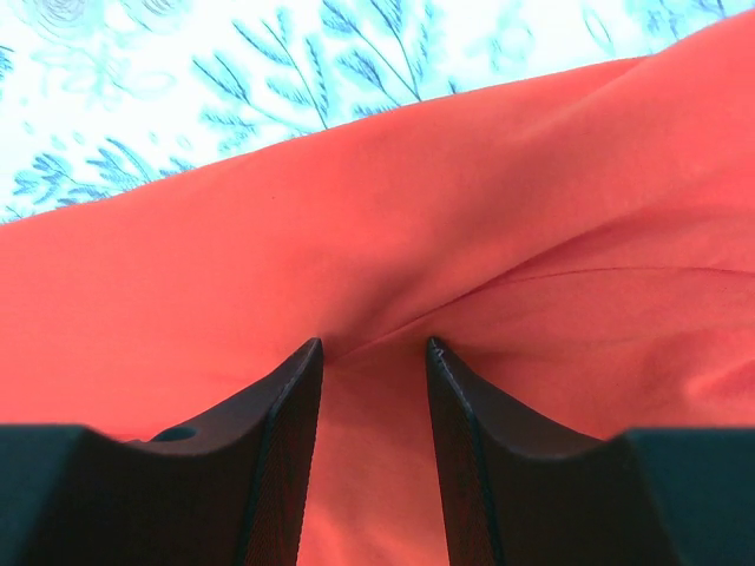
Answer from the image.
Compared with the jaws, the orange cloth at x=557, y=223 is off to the right.
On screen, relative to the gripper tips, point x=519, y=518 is lower.
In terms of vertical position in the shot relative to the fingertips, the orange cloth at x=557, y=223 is further up.
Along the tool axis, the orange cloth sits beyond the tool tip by 0.013 m.
